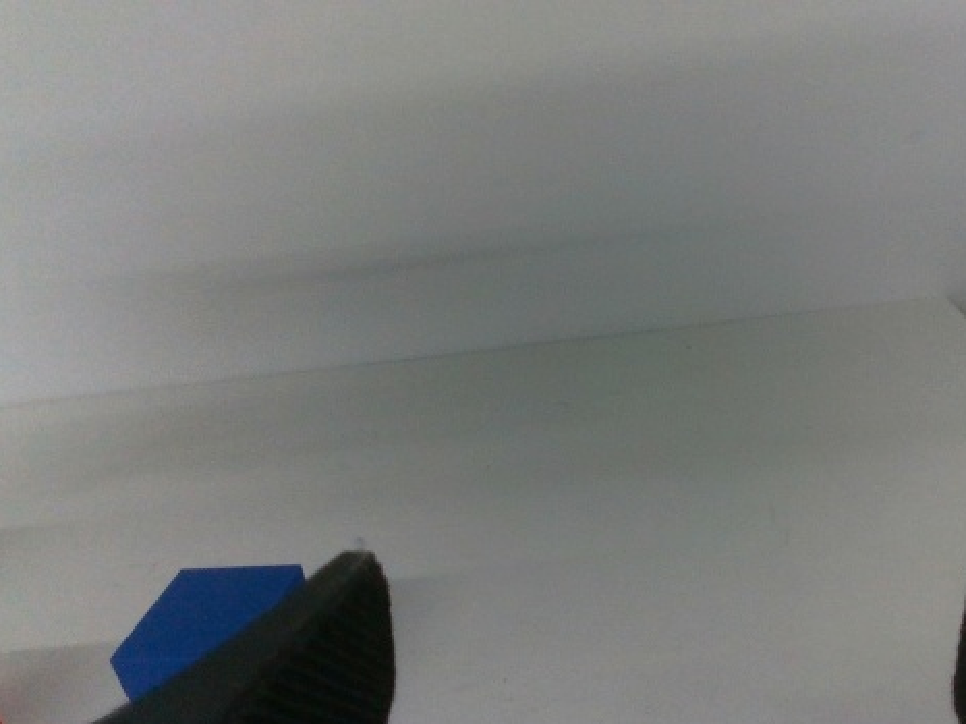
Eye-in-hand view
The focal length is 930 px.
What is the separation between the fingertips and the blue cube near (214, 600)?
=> 285 mm
